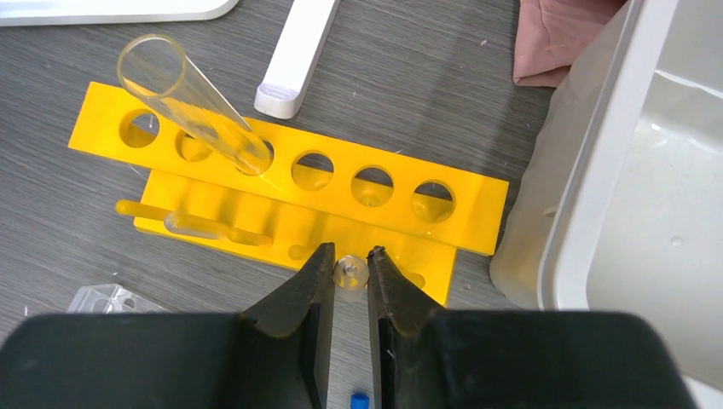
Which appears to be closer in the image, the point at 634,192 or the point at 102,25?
the point at 634,192

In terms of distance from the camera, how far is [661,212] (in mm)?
271

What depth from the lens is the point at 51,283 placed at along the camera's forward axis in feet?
0.893

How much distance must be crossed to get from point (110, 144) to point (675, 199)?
14.85 inches

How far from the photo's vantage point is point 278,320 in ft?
0.245

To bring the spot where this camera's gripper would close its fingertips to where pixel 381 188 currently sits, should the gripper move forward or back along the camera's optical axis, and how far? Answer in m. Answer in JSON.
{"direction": "forward", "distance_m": 0.085}

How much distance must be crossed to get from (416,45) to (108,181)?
0.264m

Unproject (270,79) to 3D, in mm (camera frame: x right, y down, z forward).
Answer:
(-63, -95, 270)

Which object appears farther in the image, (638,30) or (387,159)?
(387,159)

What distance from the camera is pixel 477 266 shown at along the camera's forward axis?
270mm

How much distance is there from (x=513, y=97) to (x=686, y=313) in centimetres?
20.0

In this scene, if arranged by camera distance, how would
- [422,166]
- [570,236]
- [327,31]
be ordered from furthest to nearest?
[327,31], [422,166], [570,236]

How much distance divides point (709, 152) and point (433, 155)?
0.208 metres

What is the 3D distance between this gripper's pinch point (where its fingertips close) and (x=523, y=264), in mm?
93

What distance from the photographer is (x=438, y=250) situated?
257 mm

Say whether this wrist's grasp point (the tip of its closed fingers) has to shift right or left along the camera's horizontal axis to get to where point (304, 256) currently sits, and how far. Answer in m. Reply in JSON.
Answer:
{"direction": "left", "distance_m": 0.033}

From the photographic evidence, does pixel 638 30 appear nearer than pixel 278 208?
Yes

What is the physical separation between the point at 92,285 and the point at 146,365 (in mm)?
302

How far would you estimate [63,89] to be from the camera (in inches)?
11.53

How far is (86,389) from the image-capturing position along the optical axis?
0.098 feet

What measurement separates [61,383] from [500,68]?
0.321m

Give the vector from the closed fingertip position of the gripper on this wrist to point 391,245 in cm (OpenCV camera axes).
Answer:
(2.7, 0.8, 10.8)

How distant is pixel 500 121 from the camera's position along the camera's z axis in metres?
0.286

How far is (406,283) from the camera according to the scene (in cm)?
10.0

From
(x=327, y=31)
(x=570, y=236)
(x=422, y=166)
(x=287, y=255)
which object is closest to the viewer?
(x=570, y=236)

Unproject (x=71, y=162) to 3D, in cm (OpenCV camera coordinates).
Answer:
(-22.3, -3.7, 28.5)

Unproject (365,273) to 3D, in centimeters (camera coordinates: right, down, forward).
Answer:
(0.3, 2.3, 13.0)
